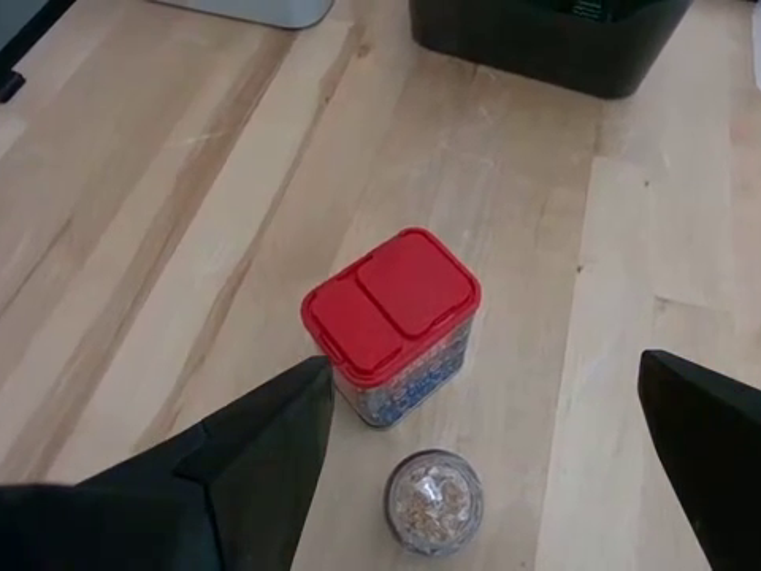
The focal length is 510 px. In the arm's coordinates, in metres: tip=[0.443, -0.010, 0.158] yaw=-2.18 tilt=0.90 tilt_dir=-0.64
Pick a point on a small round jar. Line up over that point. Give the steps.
Small round jar: pixel (436, 500)
Going straight down, the gripper lands at: (450, 473)
Offset right in the picture: about -0.005 m
Offset up in the picture: about -0.010 m
Picture right, in the arm's axes = (cos(yaw), sin(yaw)) = (cos(-2.18), sin(-2.18)) = (-0.572, -0.820)
Picture up, in the arm's axes = (-sin(yaw), cos(yaw)) = (0.820, -0.572)
Move = offset right * picture right + offset up * picture up = -0.005 * (-0.572, -0.820) + (-0.010) * (0.820, -0.572) = (-0.005, 0.010) m
New position = tip + move = (0.443, -0.010) + (-0.005, 0.010) = (0.438, 0.000) m
Distance to move = sqrt((-0.005)^2 + 0.010^2) = 0.011 m
Lined up to begin with (within 0.02 m)? 0.011 < 0.02, so yes
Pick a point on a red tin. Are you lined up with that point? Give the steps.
Red tin: pixel (392, 324)
Going straight down, the gripper lands at: (450, 473)
Offset right in the picture: about -0.023 m
Offset up in the picture: about 0.050 m
Picture right, in the arm's axes = (cos(yaw), sin(yaw)) = (cos(-2.18), sin(-2.18)) = (-0.572, -0.820)
Picture up, in the arm's axes = (-sin(yaw), cos(yaw)) = (0.820, -0.572)
Move = offset right * picture right + offset up * picture up = -0.023 * (-0.572, -0.820) + 0.050 * (0.820, -0.572) = (0.054, -0.010) m
New position = tip + move = (0.443, -0.010) + (0.054, -0.010) = (0.497, -0.020) m
Distance to move = sqrt(0.054^2 + (-0.010)^2) = 0.055 m
Lined up (within 0.02 m)? 0.055 >= 0.02, so no
